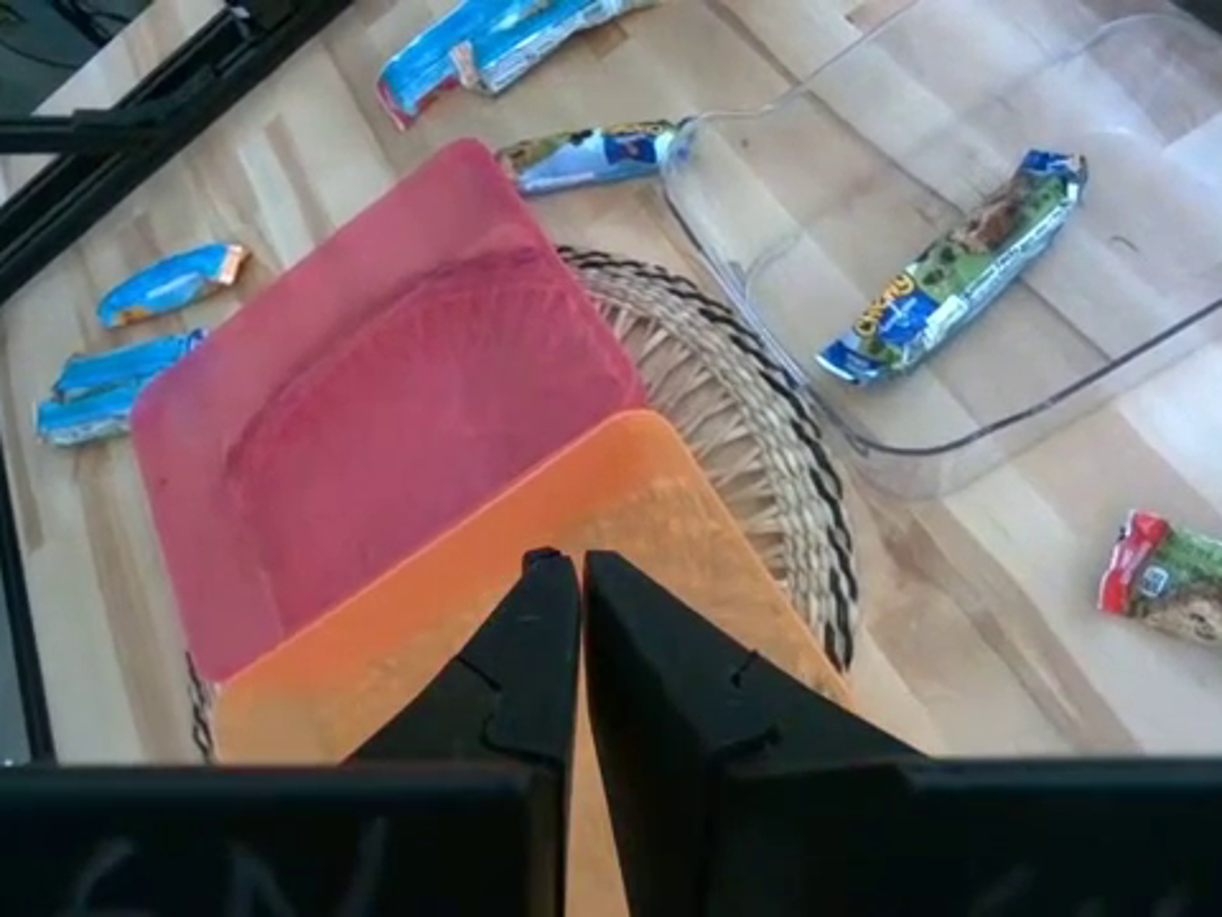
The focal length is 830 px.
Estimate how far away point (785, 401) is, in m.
0.387
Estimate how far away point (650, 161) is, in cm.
44.5
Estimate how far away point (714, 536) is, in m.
0.380
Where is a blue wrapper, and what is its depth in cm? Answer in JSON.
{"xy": [968, 266], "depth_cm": 35.0}
